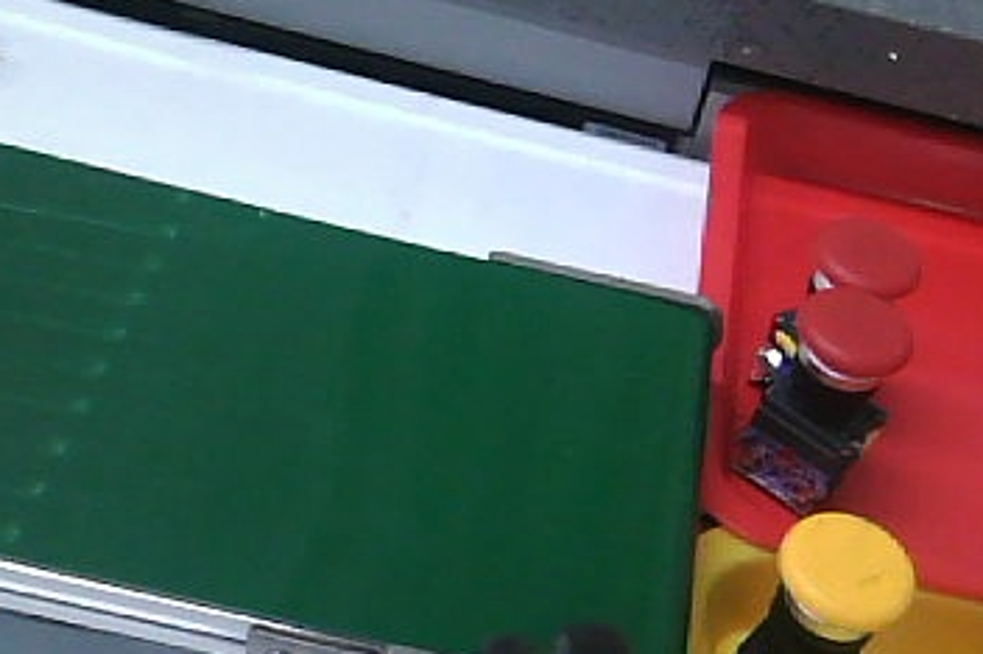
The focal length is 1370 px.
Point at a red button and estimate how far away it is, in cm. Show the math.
Pixel: (864, 252)
Endpoints: (816, 258), (920, 258)
Size in the image = 920 - 816 = 104 px
Physical size ≈ 3.6 cm
Distance from the camera = focal length · physical size / size in the image = 1370 · 3.6 / 104 = 47.4 cm
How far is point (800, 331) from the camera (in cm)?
44.0
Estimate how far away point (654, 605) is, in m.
0.365
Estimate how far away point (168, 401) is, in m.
0.381
